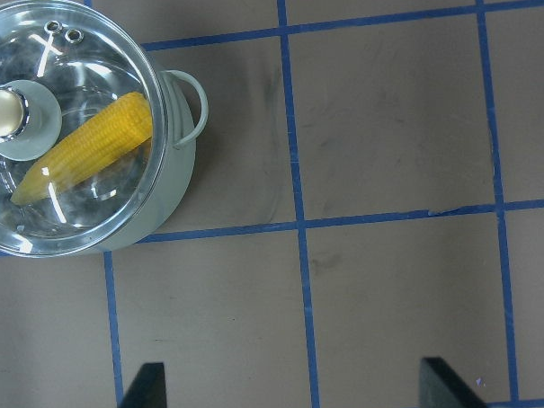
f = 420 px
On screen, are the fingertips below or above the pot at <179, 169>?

Below

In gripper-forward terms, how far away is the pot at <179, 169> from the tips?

294 mm

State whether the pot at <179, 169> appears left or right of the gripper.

Left

